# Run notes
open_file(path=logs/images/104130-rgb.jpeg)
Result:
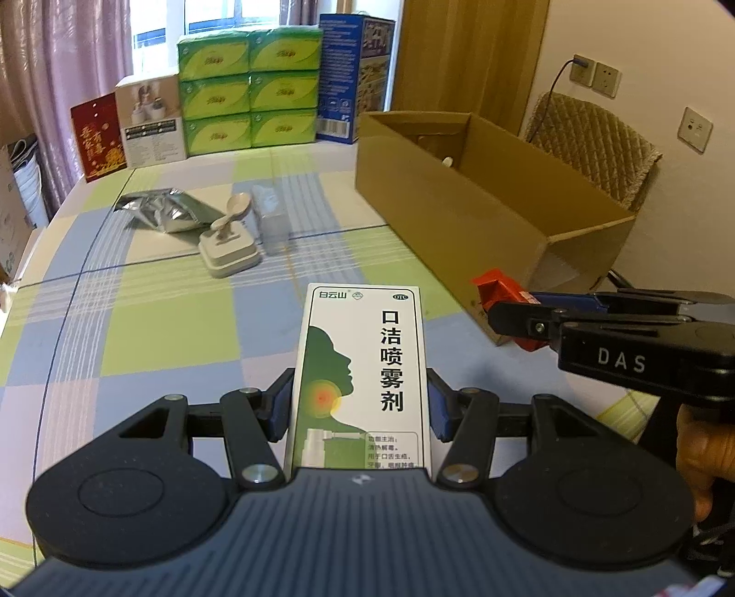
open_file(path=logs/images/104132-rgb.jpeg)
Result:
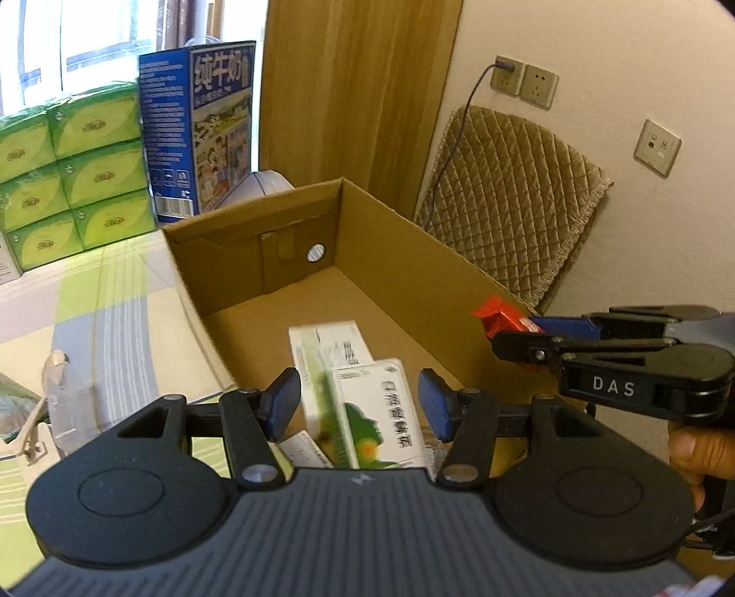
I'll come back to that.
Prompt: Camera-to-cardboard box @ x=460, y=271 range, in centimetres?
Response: 30.2

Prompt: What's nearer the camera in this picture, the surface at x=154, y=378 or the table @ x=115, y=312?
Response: surface at x=154, y=378

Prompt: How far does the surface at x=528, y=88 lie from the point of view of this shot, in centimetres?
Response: 60.6

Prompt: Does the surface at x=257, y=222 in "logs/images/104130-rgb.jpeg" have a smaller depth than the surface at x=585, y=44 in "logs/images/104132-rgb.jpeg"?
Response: yes

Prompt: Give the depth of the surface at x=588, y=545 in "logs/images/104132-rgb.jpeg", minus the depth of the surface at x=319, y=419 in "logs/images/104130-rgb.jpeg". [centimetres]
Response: -8.9

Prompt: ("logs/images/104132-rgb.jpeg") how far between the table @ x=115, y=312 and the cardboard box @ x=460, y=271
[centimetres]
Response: 40.2

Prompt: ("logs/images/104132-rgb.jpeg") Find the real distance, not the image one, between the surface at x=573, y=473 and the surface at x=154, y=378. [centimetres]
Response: 36.2

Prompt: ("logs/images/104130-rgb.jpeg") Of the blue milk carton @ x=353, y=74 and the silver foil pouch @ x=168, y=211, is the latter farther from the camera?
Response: no

